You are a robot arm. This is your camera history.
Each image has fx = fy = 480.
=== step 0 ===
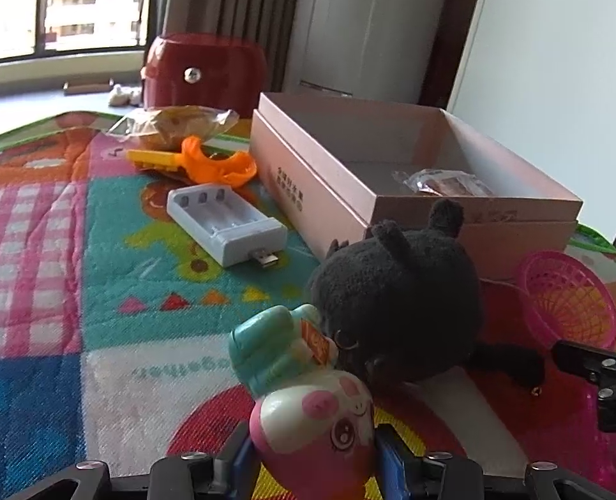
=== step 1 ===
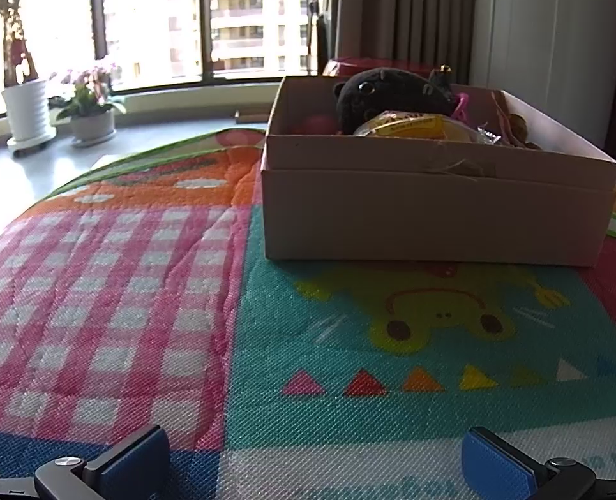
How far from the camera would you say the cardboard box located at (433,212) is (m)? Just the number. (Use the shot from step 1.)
0.24

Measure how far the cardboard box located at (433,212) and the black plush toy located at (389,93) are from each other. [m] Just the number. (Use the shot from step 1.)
0.12

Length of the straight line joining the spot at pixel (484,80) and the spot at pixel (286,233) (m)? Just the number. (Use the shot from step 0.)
0.66

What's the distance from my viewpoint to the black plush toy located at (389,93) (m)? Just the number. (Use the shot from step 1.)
0.31

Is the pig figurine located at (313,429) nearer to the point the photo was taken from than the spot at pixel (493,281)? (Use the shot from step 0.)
Yes

